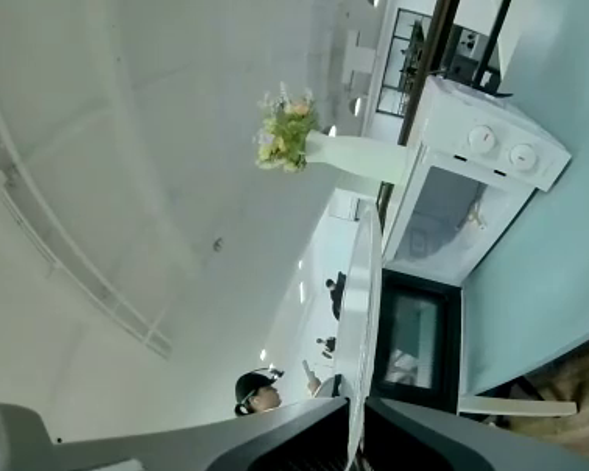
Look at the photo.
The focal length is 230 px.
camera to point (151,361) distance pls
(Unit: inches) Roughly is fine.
Somewhere near 112 inches.

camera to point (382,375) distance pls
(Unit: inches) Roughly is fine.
Somewhere near 16 inches.

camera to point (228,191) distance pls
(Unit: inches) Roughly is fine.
Somewhere near 155 inches.

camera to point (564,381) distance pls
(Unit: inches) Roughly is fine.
Somewhere near 17 inches.

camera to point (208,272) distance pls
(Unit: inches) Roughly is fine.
Somewhere near 156 inches.

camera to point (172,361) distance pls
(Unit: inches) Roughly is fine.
Somewhere near 121 inches.

